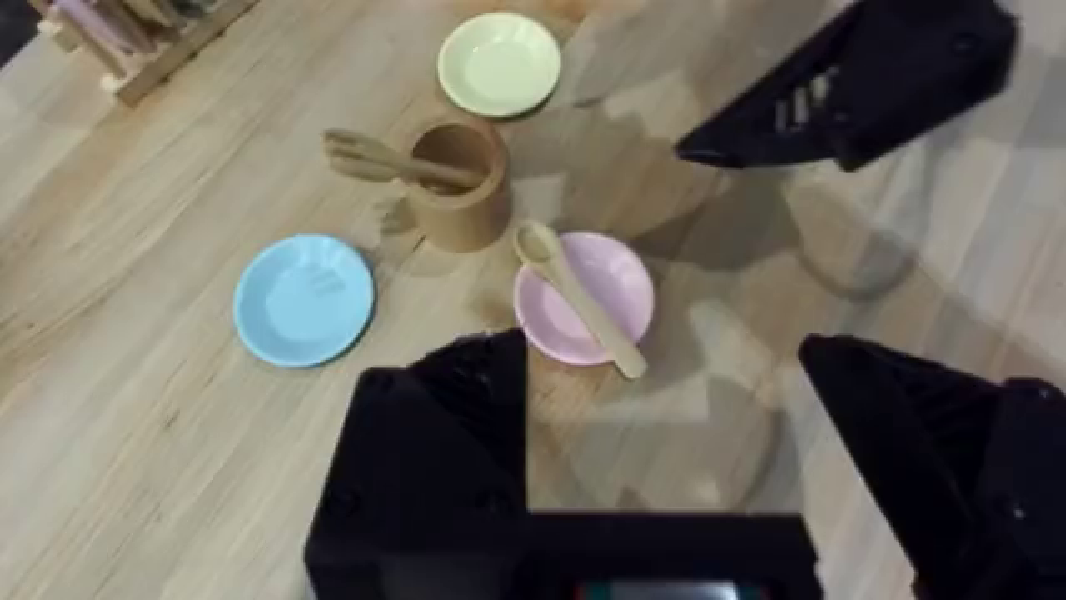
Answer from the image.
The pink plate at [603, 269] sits 353 millimetres from the camera.
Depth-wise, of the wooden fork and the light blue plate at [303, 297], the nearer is the wooden fork.
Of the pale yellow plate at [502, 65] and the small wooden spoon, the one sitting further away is the pale yellow plate.
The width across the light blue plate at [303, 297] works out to 80 millimetres.
